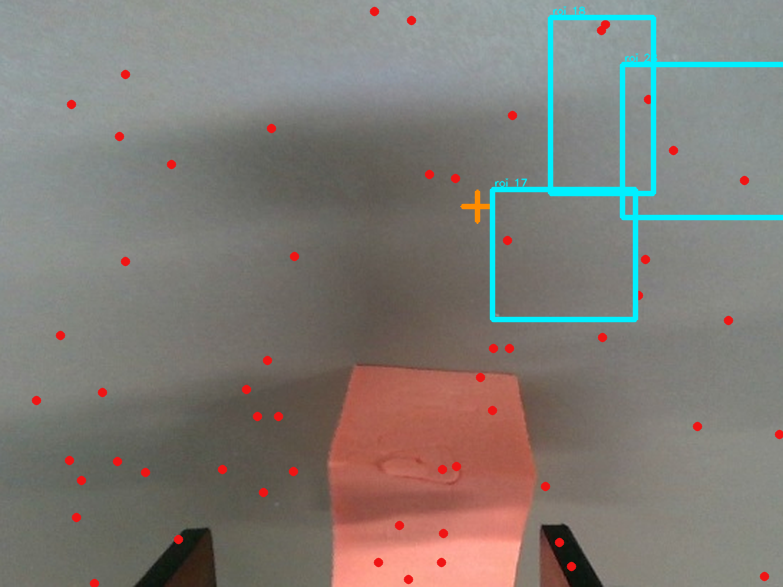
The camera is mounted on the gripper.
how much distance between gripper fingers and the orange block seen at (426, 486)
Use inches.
0.8 inches.
